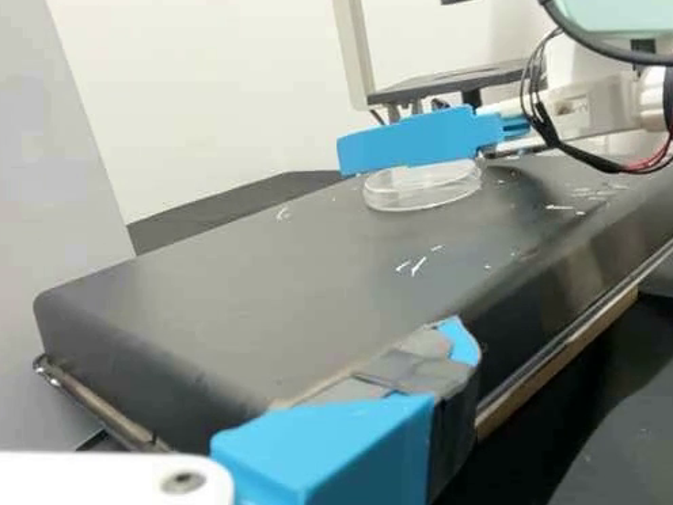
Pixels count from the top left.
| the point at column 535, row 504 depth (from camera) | 24.7 cm. |
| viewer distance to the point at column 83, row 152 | 39.6 cm. |
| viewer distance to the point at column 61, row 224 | 38.7 cm. |
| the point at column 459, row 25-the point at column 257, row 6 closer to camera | The point at column 459, row 25. |
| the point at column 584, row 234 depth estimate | 28.9 cm. |
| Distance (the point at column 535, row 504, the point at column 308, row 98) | 92.1 cm. |
